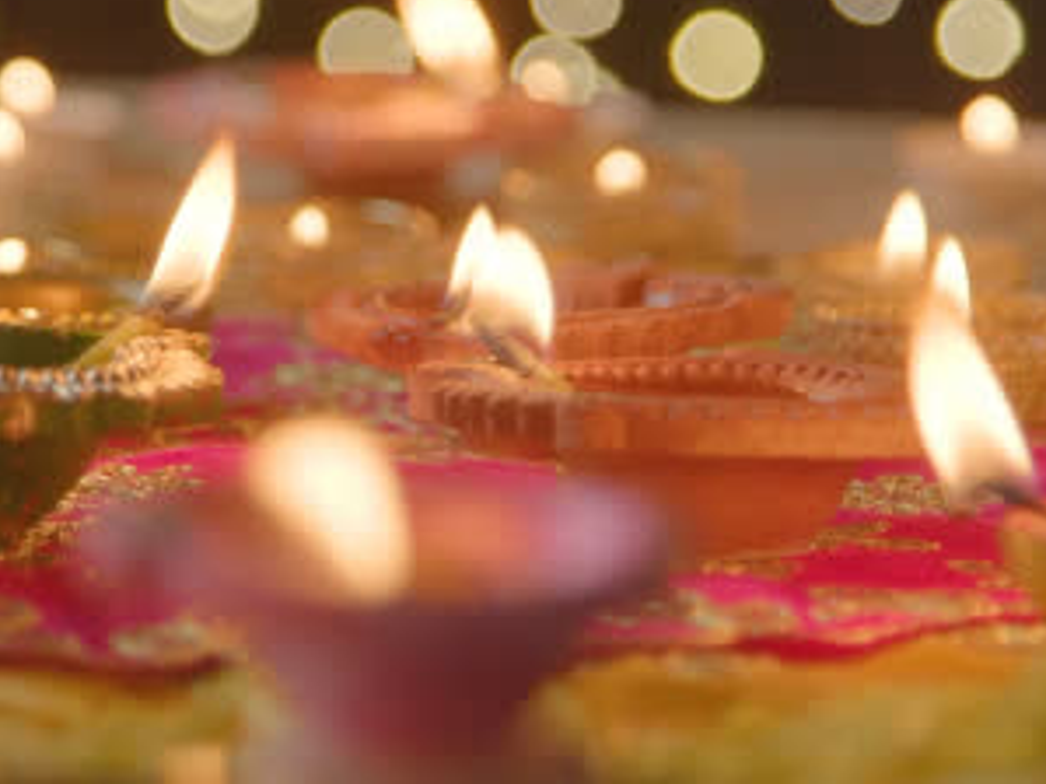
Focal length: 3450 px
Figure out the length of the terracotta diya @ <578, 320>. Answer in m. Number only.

0.076

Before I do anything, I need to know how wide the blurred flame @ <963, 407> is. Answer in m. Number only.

0.011

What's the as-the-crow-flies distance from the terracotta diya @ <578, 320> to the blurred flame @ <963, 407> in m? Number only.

0.106

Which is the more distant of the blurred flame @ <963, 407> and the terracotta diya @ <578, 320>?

terracotta diya

